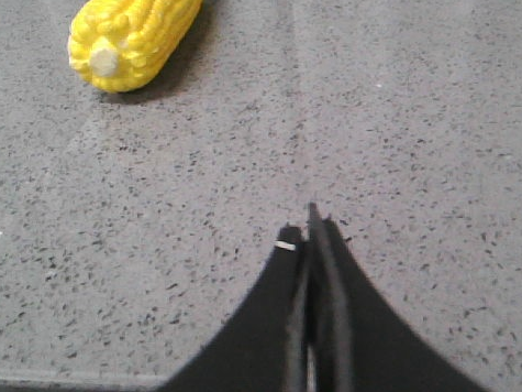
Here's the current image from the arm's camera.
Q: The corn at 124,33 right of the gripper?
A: No
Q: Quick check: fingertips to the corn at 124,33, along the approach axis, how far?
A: Approximately 16.5 cm.
